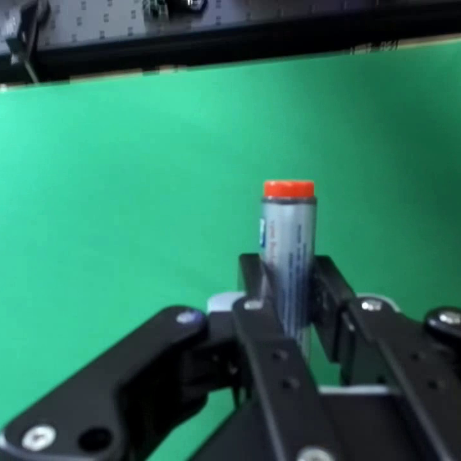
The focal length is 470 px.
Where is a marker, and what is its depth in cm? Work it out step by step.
Location: (287, 203)
Edges: (266, 266), (311, 268)
Size in the image = √((311 - 266)² + (268 - 266)²) = 45 px
True size ≈ 1.5 cm
Depth = focal length · true size / size in the image = 470 · 1.5 / 45 = 15.7 cm
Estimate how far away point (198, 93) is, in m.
0.409
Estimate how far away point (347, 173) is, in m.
0.334
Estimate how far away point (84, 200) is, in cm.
36.0
